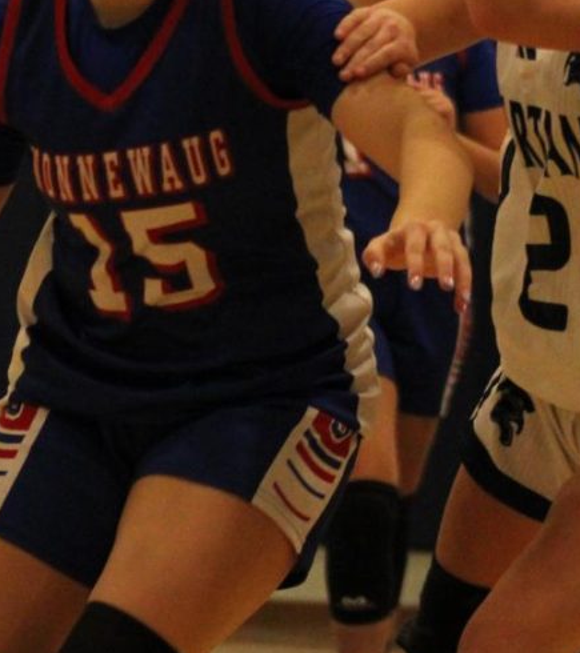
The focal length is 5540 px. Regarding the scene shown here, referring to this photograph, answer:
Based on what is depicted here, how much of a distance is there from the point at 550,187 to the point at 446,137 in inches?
29.3

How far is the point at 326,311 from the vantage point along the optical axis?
6873 mm

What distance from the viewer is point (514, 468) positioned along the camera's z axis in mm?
7104

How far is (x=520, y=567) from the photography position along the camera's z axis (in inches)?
263

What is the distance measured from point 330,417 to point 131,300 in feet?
0.93

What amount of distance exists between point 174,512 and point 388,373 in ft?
17.8

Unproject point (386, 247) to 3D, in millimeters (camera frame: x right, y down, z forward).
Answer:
(102, -84, 5870)

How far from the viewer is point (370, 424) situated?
7075mm

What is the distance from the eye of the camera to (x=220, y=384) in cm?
672

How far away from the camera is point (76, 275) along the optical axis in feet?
22.7

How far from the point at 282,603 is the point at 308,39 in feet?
45.8

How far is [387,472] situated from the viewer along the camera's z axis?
1187 cm

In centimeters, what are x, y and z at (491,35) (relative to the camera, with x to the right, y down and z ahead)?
(23, -34, 646)

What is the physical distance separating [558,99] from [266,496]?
0.64 m

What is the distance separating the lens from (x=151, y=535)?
6.54m

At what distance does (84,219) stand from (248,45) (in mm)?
314

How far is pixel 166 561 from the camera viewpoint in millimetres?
6495

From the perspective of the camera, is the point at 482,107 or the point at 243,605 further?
the point at 482,107

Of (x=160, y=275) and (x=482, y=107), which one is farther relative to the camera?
(x=482, y=107)

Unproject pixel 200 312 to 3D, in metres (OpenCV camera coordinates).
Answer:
(-0.11, -0.02, 6.74)
